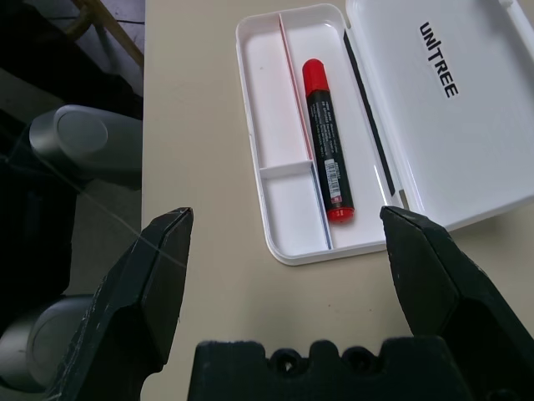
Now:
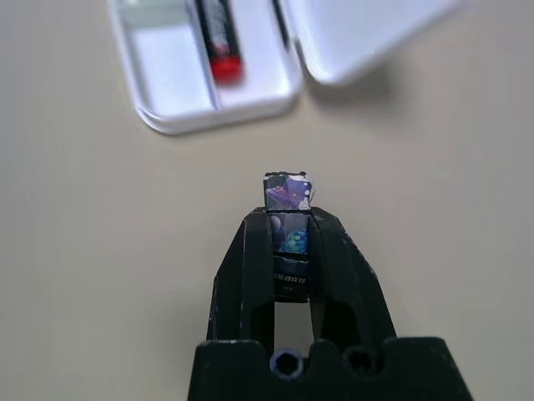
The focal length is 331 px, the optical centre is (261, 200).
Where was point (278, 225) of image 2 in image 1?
hidden
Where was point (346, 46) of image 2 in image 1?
[449, 203]
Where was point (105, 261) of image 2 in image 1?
hidden
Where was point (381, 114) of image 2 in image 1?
[491, 254]
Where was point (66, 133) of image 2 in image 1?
[214, 260]
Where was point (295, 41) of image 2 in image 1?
[400, 191]
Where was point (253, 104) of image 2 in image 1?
[362, 244]
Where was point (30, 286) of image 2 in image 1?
[176, 381]
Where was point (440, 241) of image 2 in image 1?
out of view
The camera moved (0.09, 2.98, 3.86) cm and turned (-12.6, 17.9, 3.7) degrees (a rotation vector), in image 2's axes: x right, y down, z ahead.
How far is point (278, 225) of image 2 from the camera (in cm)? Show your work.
Same point in image 1: hidden, so can't triangulate
Depth ≈ 11.7 cm
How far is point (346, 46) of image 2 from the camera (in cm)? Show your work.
Same point in image 1: (449, 203)
Lens distortion: small
With the camera's turn undone = (449, 203) rotated by (12.6, -17.9, -3.7) degrees = (330, 124)
Disparity in y = 124 - 46 = 78 px
Pixels from centre = 124 - 200 = -76 px
Depth = (focal length × move down - pixels from centre × move ahead) / disparity = (331 × 2.98 - (-76) × 3.86) / 78 = (986.38 - (-293.36)) / 78 = 1279.74 / 78 = 16.4 cm
